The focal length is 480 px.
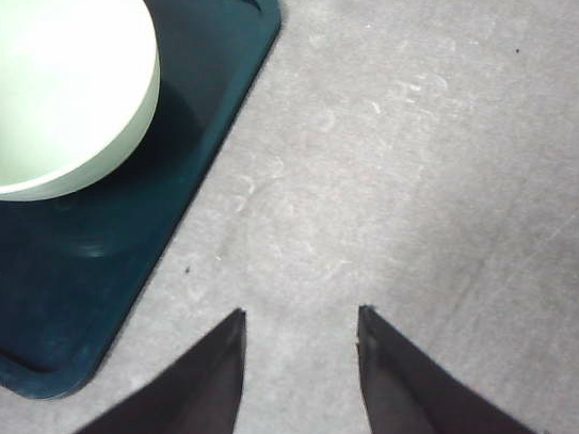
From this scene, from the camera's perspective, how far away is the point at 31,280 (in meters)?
0.259

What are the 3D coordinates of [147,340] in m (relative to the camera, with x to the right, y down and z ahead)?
(-0.072, 0.063, 0.250)

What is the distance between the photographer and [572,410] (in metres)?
0.233

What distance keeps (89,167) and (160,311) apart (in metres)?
0.083

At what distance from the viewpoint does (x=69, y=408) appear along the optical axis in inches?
9.52

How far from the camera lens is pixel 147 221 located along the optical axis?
0.267m

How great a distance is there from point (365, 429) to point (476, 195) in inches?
5.38

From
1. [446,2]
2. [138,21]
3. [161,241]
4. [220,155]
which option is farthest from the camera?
[446,2]

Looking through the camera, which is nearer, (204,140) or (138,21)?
(138,21)

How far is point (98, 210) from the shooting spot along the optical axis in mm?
270

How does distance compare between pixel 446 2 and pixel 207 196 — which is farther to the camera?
pixel 446 2

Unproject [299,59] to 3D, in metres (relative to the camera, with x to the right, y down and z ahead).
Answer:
(0.006, -0.098, 0.298)

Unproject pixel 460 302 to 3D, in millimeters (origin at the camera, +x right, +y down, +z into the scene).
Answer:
(89, 44, 250)

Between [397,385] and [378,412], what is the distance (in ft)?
0.062

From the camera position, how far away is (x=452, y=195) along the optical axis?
0.878 feet

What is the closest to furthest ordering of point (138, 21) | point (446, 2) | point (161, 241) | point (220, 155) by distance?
point (138, 21)
point (161, 241)
point (220, 155)
point (446, 2)

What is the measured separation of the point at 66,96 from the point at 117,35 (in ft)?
0.165

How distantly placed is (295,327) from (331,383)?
32 mm

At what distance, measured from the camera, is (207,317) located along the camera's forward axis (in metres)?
0.253

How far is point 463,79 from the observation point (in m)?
0.290

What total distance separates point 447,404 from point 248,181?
208mm

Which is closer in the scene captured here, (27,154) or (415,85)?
(27,154)

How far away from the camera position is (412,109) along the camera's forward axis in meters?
0.285
